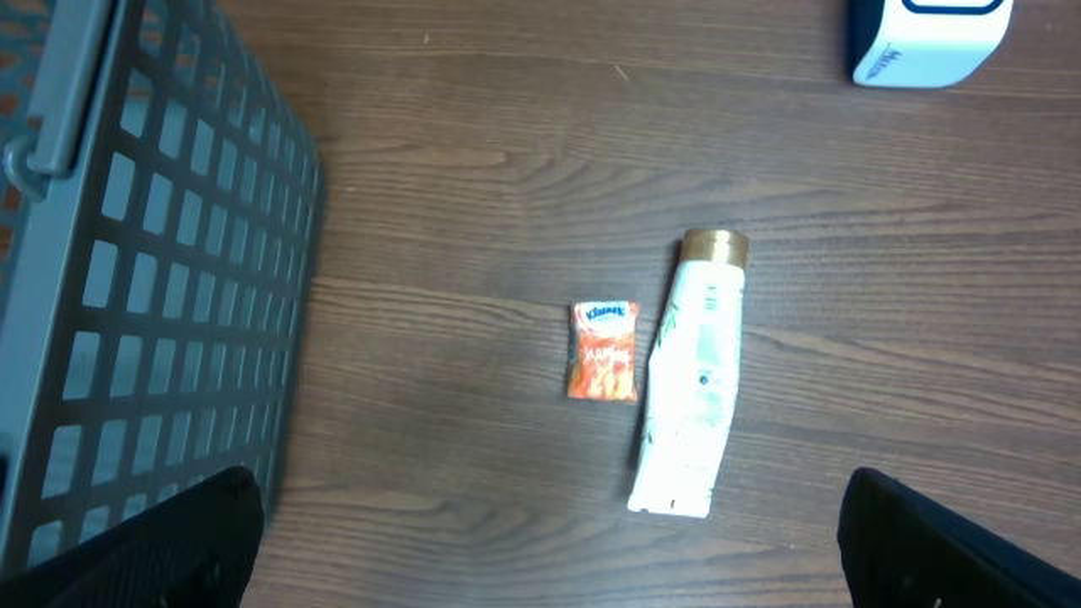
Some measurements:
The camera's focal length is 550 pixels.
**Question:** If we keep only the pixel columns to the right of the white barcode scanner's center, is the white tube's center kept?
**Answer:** no

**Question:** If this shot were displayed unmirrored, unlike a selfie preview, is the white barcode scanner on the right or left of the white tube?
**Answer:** right

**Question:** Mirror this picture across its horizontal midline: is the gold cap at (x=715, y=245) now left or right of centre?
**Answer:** right

